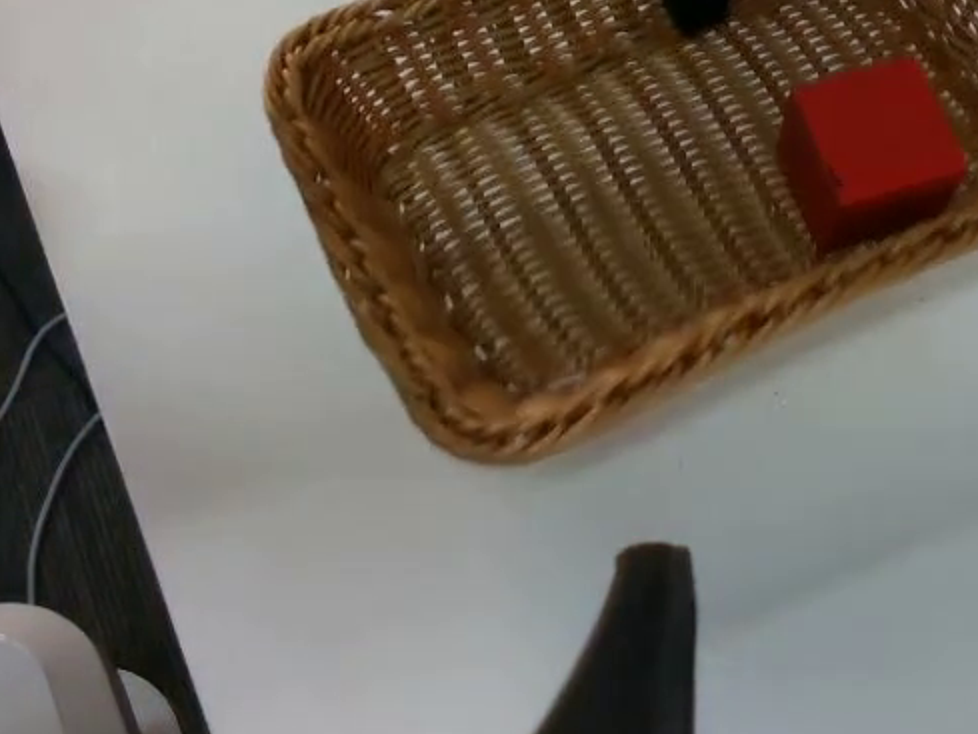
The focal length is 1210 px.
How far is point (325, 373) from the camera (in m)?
0.504
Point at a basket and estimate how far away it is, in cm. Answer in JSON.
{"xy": [541, 183], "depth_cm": 54.3}
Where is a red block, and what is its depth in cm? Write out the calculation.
Pixel: (871, 149)
Edges: (790, 183), (947, 118)
Size in the image = sqrt((947 - 790)**2 + (183 - 118)**2) = 170 px
Physical size ~ 7.0 cm
Distance from the camera = focal length * physical size / size in the image = 1210 * 7.0 / 170 = 49.8 cm
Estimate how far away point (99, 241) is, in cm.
52.5
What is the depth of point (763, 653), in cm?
46.5
